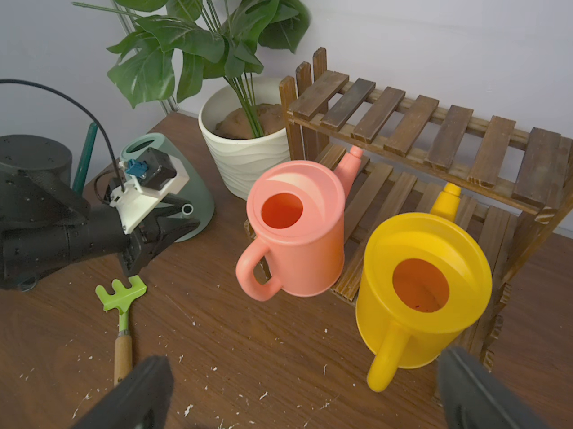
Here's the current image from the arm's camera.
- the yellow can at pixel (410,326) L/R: Right.
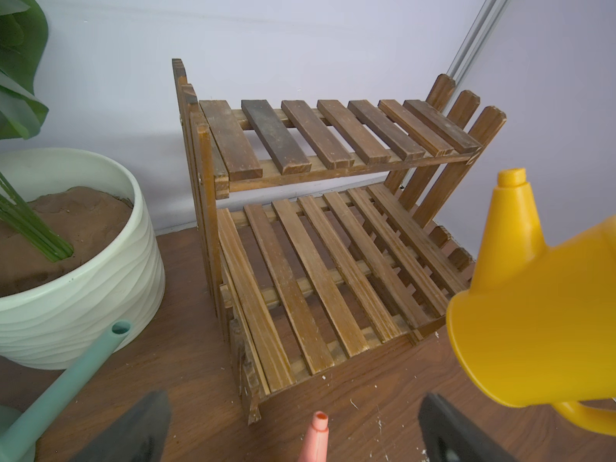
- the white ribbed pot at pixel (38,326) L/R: Left.
